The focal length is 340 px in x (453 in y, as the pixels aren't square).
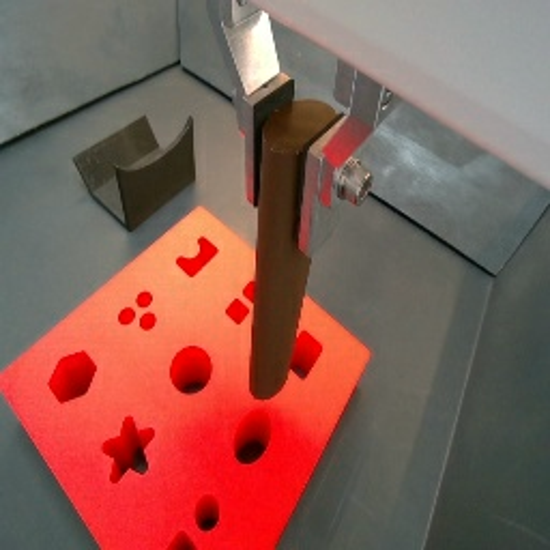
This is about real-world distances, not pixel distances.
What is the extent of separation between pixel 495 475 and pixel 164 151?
0.430 metres

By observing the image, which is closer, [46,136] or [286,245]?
[286,245]

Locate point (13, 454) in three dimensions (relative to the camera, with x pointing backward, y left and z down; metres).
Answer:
(-0.287, 0.219, 0.115)

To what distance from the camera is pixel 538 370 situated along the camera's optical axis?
29.0 centimetres

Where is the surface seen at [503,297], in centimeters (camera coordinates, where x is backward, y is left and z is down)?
(-41.2, -29.1, 1.9)

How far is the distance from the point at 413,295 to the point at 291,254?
32.8cm

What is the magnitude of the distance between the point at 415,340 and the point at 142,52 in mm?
601

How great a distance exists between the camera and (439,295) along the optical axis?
43.8 cm

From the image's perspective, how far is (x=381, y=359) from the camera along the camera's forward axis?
378mm

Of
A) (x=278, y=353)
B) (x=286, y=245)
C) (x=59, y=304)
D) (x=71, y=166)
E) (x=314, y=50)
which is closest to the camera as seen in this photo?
(x=286, y=245)

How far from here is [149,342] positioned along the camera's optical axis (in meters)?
0.301

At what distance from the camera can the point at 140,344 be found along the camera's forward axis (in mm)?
298

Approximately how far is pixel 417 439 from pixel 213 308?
22.6 cm

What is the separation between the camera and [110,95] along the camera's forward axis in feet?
1.953

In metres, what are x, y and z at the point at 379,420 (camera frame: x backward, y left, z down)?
(-0.341, -0.113, 0.109)

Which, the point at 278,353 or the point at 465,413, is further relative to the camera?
the point at 465,413

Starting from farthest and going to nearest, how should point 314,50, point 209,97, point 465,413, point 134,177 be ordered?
point 209,97 → point 314,50 → point 134,177 → point 465,413

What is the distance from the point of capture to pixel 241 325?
12.66 inches

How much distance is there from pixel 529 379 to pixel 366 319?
161 millimetres

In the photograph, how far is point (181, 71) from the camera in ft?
2.187

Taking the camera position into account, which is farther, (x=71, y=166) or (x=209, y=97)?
(x=209, y=97)

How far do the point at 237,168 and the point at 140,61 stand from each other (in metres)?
0.278

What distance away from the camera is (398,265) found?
1.501ft
